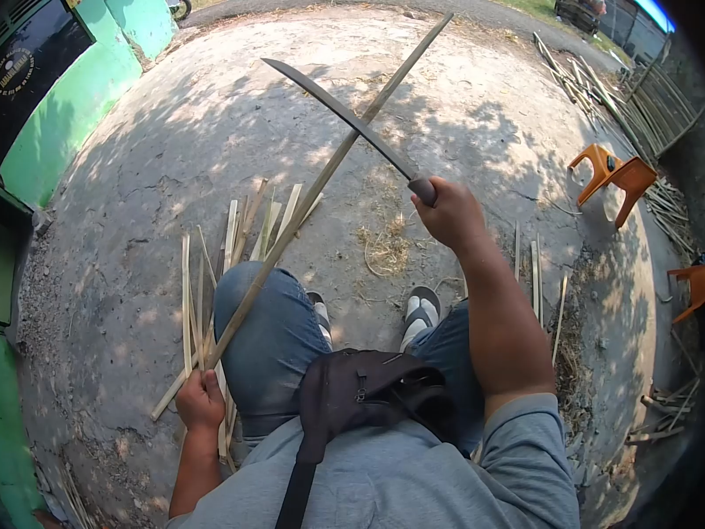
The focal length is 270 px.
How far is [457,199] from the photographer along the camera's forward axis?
34.8cm

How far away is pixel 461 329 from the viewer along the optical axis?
409mm

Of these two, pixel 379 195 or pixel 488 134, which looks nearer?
pixel 379 195

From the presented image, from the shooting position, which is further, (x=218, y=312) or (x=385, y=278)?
(x=385, y=278)

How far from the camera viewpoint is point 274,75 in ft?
3.925

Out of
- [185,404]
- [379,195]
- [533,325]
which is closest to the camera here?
[533,325]

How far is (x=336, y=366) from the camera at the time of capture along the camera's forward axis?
1.187 feet

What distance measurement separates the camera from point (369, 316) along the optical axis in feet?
2.572

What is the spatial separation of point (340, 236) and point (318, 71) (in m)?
1.012

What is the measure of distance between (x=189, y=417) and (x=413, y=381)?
14.58 inches

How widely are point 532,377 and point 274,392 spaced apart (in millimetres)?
366

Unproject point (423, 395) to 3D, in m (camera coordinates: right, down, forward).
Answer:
(0.097, 0.173, 0.323)

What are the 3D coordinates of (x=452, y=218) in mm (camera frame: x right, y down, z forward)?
(138, -63, 352)

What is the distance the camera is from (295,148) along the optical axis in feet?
3.216

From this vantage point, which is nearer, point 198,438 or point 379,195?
point 198,438

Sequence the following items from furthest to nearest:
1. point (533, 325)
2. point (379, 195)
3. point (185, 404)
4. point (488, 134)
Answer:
point (488, 134)
point (379, 195)
point (185, 404)
point (533, 325)

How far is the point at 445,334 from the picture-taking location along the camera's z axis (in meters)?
0.427

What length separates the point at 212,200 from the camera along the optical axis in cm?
89.4

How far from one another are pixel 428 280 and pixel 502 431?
0.611 metres

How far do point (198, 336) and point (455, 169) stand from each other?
3.545 feet

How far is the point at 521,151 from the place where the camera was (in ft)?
3.294

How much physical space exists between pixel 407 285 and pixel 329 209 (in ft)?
1.182

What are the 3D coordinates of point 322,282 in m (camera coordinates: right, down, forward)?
(-0.088, 0.053, 0.809)
